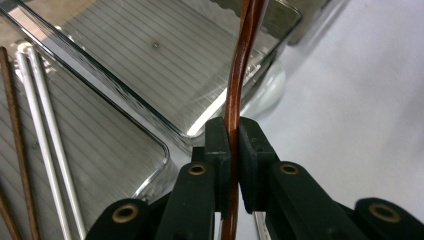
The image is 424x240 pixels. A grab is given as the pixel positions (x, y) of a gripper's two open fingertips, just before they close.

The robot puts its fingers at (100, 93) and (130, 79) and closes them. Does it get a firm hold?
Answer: Yes

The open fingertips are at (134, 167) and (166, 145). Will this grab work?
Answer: No

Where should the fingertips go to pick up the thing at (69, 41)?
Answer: [[102, 95], [126, 75]]

